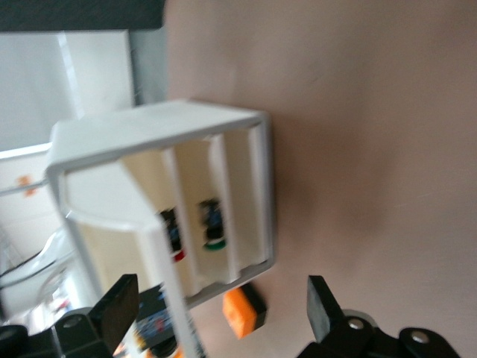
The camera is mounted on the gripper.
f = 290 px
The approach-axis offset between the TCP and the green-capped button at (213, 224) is 11.2 inches.
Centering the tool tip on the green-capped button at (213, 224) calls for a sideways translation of 1.3 inches left.
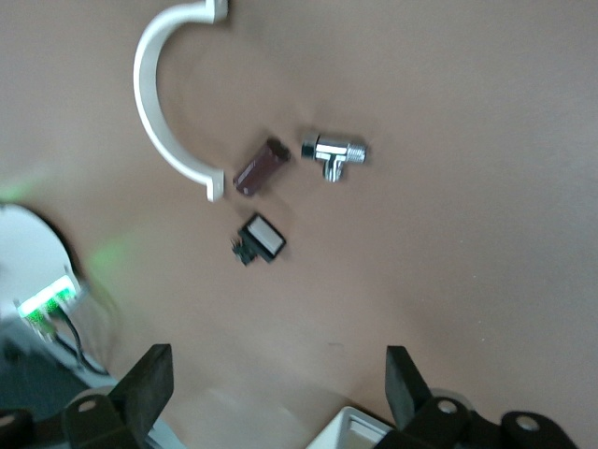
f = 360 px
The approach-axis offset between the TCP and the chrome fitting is 6.8 inches.
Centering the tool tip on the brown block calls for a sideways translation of 1.1 inches left.
